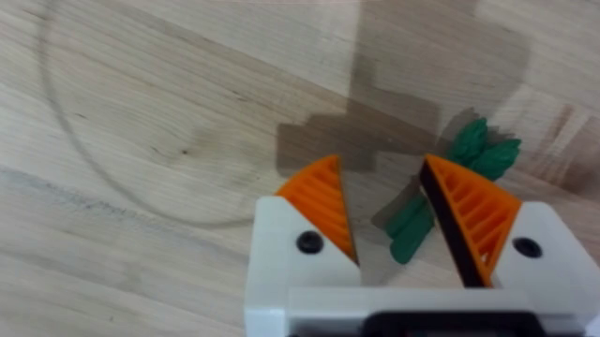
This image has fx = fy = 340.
I'm trying to tell which is farther from the camera, pixel (262, 190) or pixel (354, 21).
=> pixel (262, 190)
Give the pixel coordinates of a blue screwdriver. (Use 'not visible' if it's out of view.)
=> not visible
Give me the depth of the vegetable. Roughly is fine. (Use 'not visible' if it's out of view.)
=> roughly 22 cm
Depth to pixel (114, 236), please. Roughly is fine.
=> roughly 25 cm
